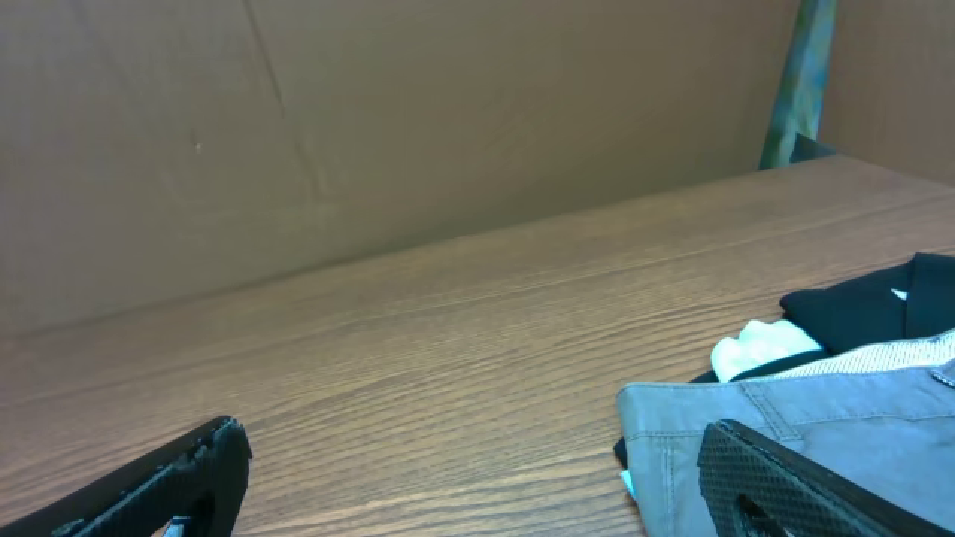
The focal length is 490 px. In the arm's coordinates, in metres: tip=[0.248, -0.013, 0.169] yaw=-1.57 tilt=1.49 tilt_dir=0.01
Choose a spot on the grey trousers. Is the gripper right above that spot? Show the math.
Grey trousers: at (867, 422)
Going straight down, the gripper lands: below the picture
Error right in the picture ≈ 0.181 m
Error up in the picture ≈ 0.116 m
Picture right, in the arm's axes = (cos(yaw), sin(yaw)) = (cos(-1.57), sin(-1.57)) = (0.001, -1.000)
Picture up, in the arm's axes = (-sin(yaw), cos(yaw)) = (1.000, 0.001)
Move = error right · picture right + error up · picture up = 0.181 · (0.001, -1.000) + 0.116 · (1.000, 0.001) = (0.116, -0.181) m
Target = tip + move = (0.248, -0.013) + (0.116, -0.181) = (0.364, -0.194) m
Distance to move = √(0.116² + (-0.181)²) = 0.215 m
Lined up (within 0.02 m)? 0.215 ≥ 0.02, so no
